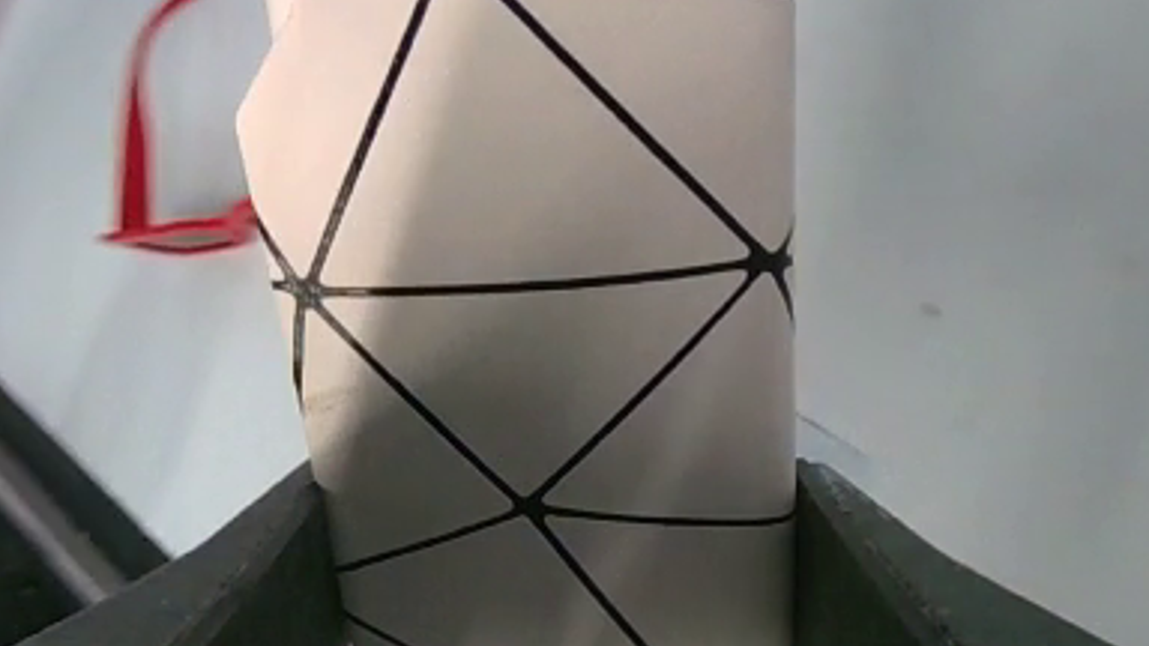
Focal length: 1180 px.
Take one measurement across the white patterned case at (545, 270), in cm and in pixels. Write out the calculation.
Actual size ≈ 5.1 cm
Edge pixels: (273, 270), (788, 270)
Apparent size = 788 − 273 = 515 px
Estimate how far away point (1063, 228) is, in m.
0.341
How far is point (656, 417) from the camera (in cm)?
12.0
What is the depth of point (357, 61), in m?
0.107
